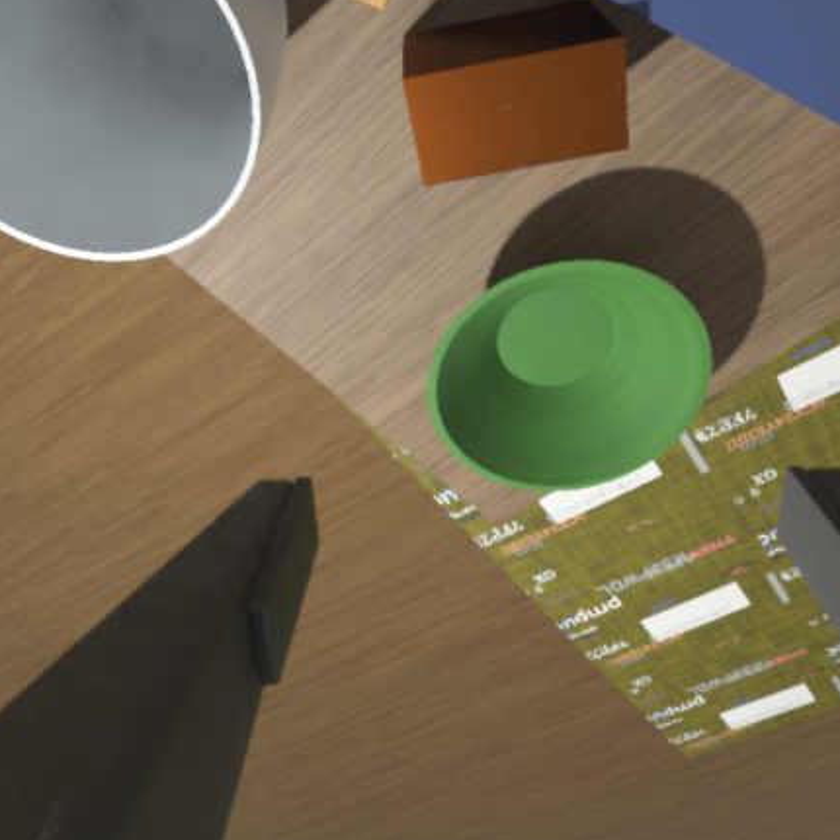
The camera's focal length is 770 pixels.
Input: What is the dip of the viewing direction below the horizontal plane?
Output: about 51 degrees
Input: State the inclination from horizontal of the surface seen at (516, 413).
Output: about 52 degrees
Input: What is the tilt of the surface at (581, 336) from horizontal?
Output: about 0 degrees
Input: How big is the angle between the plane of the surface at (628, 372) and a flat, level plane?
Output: about 52 degrees
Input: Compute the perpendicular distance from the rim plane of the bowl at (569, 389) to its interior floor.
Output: about 4.2 cm
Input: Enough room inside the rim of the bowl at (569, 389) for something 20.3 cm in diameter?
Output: nope
